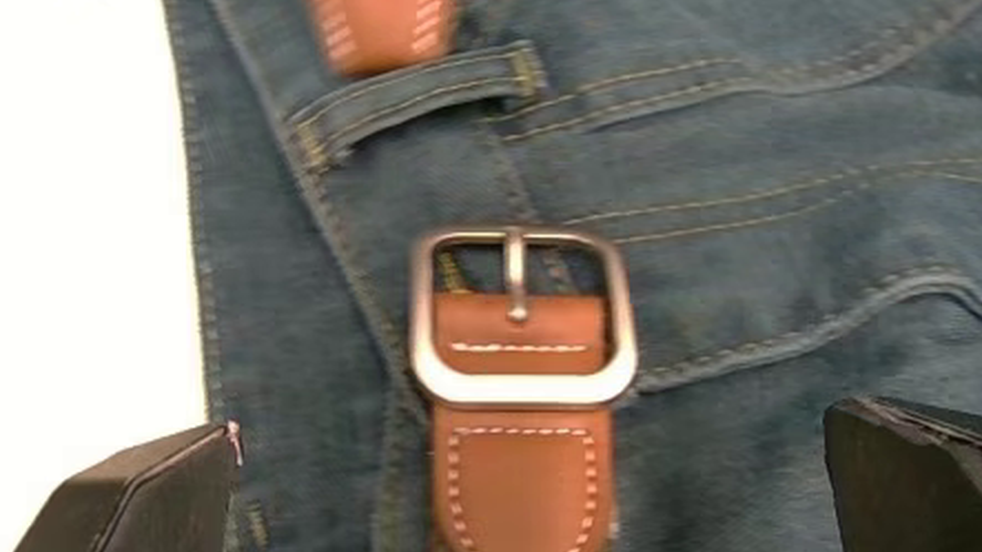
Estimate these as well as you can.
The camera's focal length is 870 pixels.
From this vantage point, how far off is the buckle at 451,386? 146 millimetres
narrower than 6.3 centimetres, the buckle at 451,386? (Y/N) Y
